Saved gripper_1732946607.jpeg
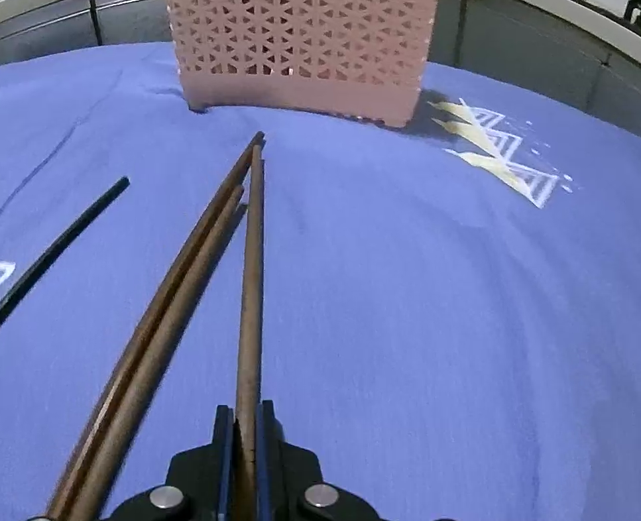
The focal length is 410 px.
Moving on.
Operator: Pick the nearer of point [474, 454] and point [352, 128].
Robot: Point [474, 454]
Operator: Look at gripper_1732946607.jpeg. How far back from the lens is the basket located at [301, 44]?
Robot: 8.8 inches
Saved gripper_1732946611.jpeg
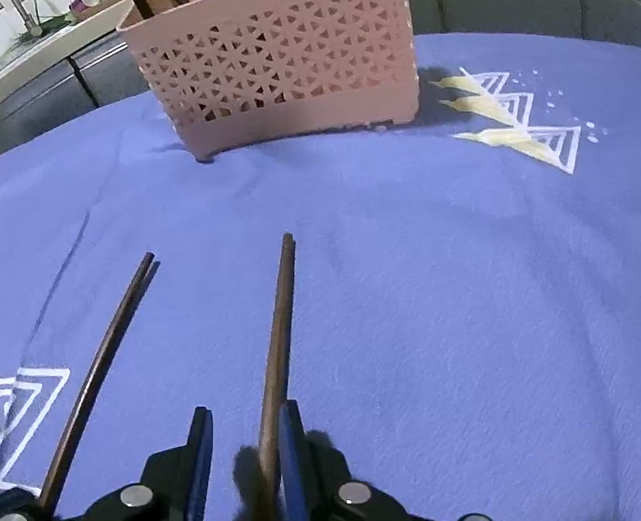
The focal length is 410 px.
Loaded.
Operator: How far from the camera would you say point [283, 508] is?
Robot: 4.6 inches
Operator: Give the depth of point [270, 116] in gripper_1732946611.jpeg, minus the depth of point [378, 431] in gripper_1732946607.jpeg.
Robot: 4.6 inches
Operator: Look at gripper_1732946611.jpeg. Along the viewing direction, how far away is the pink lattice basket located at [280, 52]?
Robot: 8.3 inches
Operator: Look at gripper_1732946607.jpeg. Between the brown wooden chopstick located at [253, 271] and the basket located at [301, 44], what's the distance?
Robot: 5.9 inches
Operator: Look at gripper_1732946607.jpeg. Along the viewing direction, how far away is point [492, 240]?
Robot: 7.5 inches
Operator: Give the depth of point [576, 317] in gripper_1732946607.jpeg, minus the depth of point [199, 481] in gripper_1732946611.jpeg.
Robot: 3.3 inches
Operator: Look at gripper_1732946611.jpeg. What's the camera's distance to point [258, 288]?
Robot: 7.0 inches
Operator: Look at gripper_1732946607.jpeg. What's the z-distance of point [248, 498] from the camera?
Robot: 3.7 inches
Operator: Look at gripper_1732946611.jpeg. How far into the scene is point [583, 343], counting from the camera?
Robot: 5.2 inches
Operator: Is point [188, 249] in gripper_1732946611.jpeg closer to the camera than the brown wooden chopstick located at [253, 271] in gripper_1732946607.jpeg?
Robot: No
